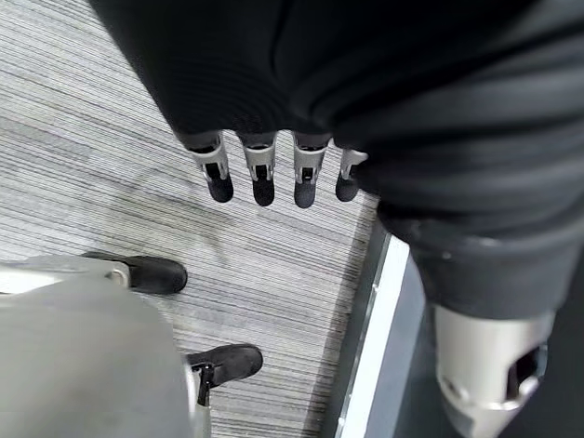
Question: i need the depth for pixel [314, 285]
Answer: 61.8 centimeters

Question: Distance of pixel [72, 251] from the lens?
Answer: 48.9 centimeters

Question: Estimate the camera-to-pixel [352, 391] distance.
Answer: 48.1 centimeters

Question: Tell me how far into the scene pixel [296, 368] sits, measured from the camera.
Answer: 60.2 centimeters

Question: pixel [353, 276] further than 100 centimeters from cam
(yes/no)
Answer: no

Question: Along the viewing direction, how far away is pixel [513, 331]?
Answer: 5.8 centimeters

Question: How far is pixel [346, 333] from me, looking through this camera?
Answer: 61.0 centimeters

